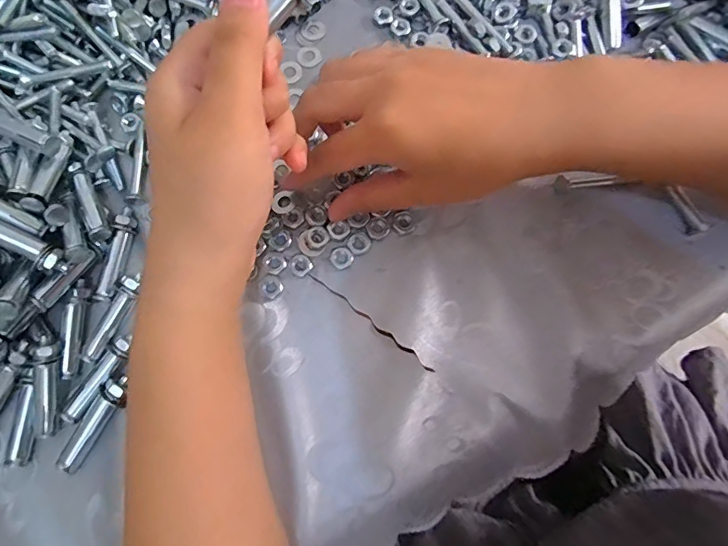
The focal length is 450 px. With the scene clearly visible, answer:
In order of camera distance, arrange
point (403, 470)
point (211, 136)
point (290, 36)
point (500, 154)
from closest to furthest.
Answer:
point (211, 136) < point (500, 154) < point (403, 470) < point (290, 36)

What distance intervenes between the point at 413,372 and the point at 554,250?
111mm

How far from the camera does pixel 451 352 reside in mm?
262

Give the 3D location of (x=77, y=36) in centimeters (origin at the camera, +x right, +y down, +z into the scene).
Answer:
(-18.5, -15.3, 25.7)

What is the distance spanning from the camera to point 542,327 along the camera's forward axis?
0.274 m

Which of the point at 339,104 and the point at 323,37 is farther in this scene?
the point at 323,37

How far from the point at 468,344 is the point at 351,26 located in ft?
0.728

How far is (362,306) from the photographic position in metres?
0.265

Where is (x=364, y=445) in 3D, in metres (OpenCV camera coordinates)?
(-0.002, 0.091, 0.249)

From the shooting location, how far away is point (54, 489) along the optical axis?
0.227m

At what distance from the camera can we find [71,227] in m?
0.232

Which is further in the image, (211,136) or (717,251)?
(717,251)

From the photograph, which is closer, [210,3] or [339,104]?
[339,104]

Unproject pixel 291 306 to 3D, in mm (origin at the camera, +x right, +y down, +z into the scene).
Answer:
(-44, 19, 260)

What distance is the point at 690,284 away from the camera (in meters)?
0.292

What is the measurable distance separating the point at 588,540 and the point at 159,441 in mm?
284

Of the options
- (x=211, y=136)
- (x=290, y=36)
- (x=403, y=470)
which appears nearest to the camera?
(x=211, y=136)

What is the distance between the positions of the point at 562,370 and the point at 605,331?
0.034 m

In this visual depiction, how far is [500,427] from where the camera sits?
26.4cm

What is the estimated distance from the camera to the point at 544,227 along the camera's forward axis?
0.282 metres

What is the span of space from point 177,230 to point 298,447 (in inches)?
5.76

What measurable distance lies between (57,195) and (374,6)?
24.3cm

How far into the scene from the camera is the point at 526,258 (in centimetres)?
27.9
